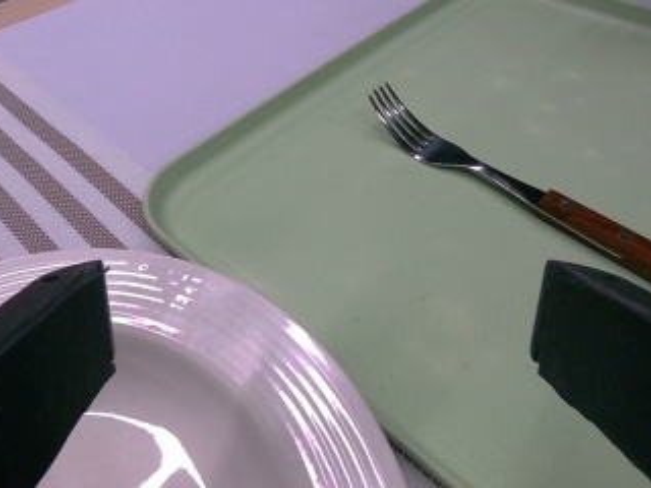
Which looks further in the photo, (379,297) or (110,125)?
(110,125)

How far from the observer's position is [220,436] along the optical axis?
14.0 centimetres

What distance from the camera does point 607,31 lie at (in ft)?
1.230

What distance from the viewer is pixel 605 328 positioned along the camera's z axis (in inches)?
2.90

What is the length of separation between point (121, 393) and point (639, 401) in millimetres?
145

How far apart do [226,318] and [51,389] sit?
0.084m

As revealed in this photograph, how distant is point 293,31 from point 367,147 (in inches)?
5.81

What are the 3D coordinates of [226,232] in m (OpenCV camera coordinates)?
(-0.047, -0.005, 0.205)

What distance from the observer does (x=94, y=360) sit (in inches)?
2.96

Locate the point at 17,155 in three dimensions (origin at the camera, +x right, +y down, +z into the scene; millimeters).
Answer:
(-171, -49, 228)

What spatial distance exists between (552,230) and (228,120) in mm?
186

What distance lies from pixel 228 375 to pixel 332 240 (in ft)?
0.291

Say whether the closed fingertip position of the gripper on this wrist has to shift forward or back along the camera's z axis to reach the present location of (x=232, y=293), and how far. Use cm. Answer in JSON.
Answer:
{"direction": "forward", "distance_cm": 3.9}

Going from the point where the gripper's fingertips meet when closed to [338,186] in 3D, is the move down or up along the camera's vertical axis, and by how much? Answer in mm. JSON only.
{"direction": "up", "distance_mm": 37}

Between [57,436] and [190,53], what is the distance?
301 mm

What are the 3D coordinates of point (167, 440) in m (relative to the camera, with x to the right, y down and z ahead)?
(-0.053, 0.066, 0.143)

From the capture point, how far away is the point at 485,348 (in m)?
0.182

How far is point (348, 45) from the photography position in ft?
1.097

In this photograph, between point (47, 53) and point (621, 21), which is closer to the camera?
point (47, 53)

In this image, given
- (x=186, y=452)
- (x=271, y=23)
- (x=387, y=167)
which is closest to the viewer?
(x=186, y=452)

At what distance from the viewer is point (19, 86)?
0.268m

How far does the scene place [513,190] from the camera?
234mm

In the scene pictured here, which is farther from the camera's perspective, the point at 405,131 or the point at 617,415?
the point at 405,131

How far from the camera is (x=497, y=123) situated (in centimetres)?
28.2

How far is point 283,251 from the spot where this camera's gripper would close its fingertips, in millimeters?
91

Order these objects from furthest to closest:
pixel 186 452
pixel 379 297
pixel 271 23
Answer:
pixel 271 23
pixel 379 297
pixel 186 452

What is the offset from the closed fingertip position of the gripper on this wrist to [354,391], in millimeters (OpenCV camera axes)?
(8, 38, 20)
